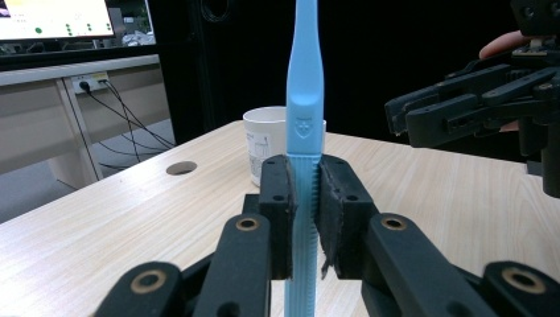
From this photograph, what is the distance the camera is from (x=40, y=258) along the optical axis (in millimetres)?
284

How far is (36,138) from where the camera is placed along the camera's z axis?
1198mm

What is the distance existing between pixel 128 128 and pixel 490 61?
162.0 centimetres

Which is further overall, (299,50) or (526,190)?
(526,190)

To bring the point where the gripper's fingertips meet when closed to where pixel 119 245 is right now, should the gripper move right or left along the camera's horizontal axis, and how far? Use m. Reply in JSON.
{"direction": "left", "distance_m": 0.177}

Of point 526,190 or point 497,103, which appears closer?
point 497,103

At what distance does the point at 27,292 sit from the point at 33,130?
1259 millimetres

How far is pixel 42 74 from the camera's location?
3.849 ft

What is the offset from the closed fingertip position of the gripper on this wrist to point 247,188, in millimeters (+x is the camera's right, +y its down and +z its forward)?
(-54, 33, 281)

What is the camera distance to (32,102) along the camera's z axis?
116.4 centimetres

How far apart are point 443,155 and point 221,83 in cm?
107.9

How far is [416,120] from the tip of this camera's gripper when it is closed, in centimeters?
9.5

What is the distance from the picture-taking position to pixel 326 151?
496 millimetres

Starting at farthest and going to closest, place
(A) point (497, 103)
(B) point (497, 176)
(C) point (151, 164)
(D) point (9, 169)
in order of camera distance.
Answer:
(D) point (9, 169)
(C) point (151, 164)
(B) point (497, 176)
(A) point (497, 103)

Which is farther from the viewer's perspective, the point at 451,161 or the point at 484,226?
the point at 451,161

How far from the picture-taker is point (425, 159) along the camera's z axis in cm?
45.4

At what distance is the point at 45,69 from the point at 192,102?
0.59 m

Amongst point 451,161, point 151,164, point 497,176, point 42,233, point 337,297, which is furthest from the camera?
point 151,164

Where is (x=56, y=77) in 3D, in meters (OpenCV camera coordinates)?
(-0.954, -0.348, 1.211)

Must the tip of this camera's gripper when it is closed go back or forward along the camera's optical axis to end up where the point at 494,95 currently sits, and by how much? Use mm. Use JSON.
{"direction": "forward", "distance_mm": 45}

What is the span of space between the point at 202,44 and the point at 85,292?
1179 mm

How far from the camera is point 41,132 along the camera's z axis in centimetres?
121.0

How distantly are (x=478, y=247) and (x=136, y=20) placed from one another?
4.27 m

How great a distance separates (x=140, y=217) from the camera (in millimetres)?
341

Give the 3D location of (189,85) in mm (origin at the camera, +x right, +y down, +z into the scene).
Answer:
(-420, -342, 1327)

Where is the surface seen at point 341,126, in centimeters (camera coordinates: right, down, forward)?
(21.7, -11.6, 101.6)

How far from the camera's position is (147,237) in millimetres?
309
